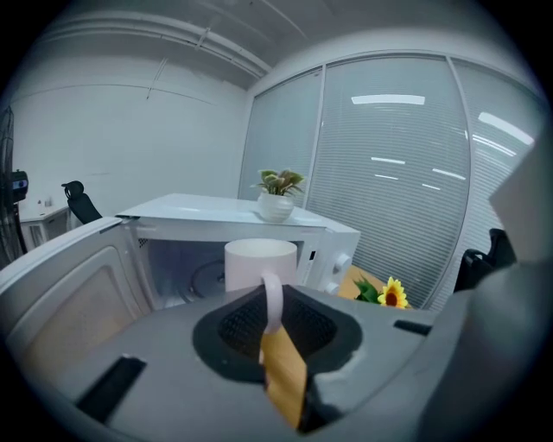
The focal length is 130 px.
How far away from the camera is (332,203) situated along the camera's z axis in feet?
3.013

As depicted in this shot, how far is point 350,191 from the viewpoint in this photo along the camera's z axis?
0.817 metres

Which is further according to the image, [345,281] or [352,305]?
[345,281]

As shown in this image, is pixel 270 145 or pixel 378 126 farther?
pixel 270 145

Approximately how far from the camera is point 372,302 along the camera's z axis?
19.4 cm

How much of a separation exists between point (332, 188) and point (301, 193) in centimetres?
26.6

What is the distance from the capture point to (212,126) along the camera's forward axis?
142.3cm

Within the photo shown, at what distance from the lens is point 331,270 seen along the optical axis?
0.867ft

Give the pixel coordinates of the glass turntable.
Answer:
(206, 279)

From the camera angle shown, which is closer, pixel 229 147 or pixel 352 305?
pixel 352 305

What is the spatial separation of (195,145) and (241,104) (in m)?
0.959

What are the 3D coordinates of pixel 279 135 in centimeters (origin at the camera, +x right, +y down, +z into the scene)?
(4.1, -91.4, 124.3)

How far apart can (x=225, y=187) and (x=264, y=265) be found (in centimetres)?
183.3

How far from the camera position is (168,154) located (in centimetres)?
118.4

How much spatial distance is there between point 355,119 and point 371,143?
0.772ft

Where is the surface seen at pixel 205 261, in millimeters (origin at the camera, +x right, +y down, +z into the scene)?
(-233, 134, 390)

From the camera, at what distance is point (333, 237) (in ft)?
0.799

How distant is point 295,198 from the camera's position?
114.0 centimetres
